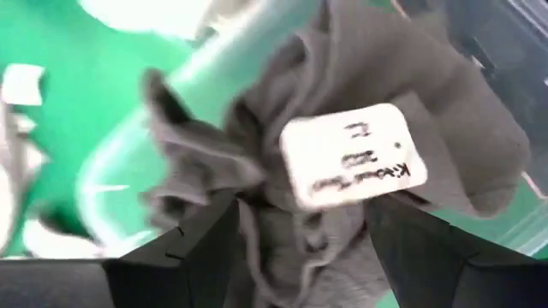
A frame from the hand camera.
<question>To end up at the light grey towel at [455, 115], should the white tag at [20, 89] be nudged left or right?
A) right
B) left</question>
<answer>A) right</answer>
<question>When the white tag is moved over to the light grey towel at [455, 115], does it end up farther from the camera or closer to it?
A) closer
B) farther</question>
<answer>A) closer</answer>
